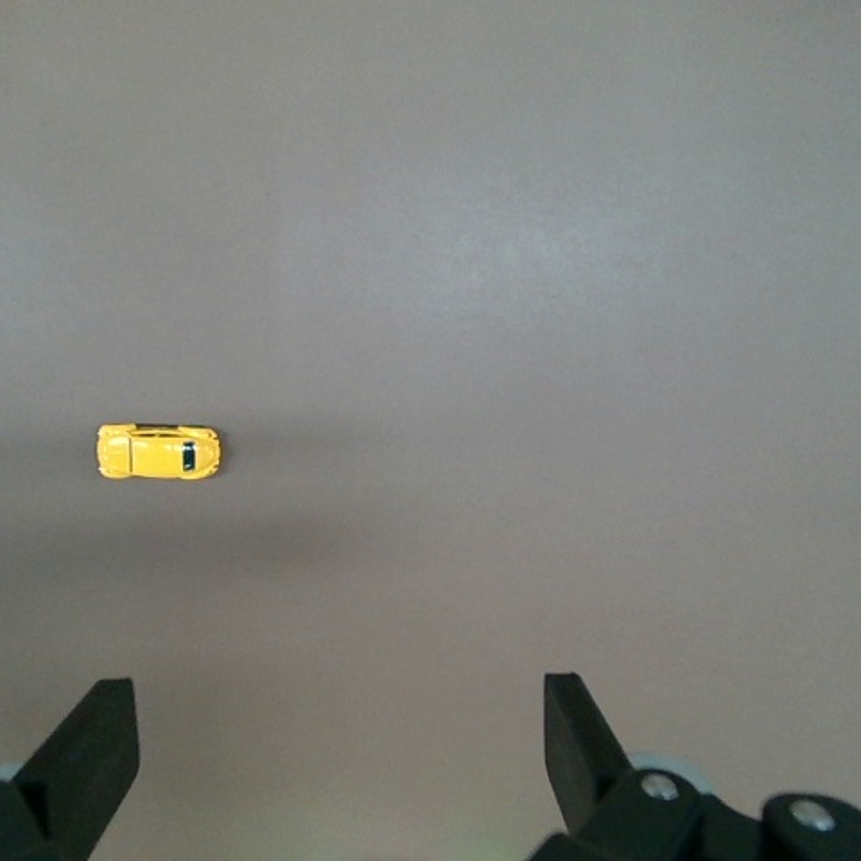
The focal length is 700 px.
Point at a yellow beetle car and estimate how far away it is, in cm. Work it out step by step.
Pixel: (130, 449)
Edges: (97, 450), (219, 453)
Size in the image = √((219 − 97)² + (453 − 450)²) = 122 px
Physical size ≈ 10.1 cm
Depth = focal length × physical size / size in the image = 700 × 10.1 / 122 = 58.0 cm
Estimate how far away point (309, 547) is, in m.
0.627
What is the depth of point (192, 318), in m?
0.595
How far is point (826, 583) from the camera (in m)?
0.633
